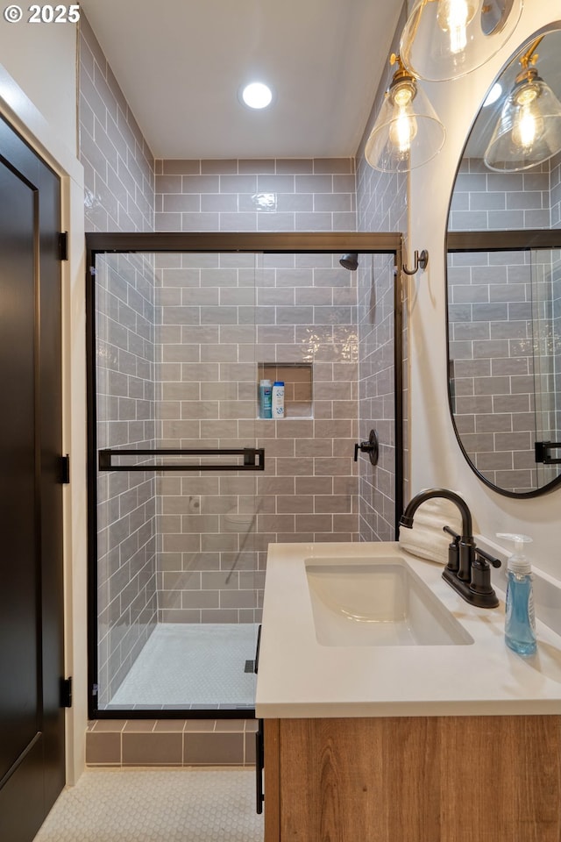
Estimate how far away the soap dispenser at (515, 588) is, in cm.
71.2
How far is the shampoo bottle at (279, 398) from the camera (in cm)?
235.0
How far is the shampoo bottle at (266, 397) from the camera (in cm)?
215.6
